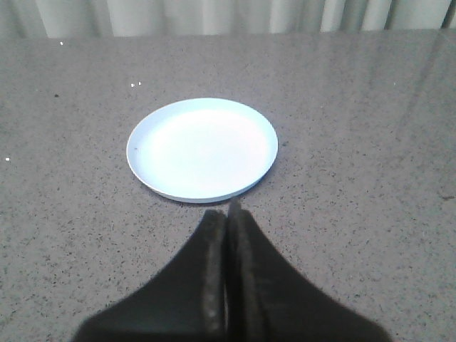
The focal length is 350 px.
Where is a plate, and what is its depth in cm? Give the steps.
Position in the image: (198, 149)
Endpoints: (126, 150), (276, 150)
Apparent size = 276 − 126 = 150 px
Physical size ≈ 18.1 cm
Depth = focal length × physical size ÷ apparent size = 350 × 18.1 ÷ 150 = 42.2 cm
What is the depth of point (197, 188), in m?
0.399
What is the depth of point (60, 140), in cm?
46.6
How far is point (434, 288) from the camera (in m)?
0.309
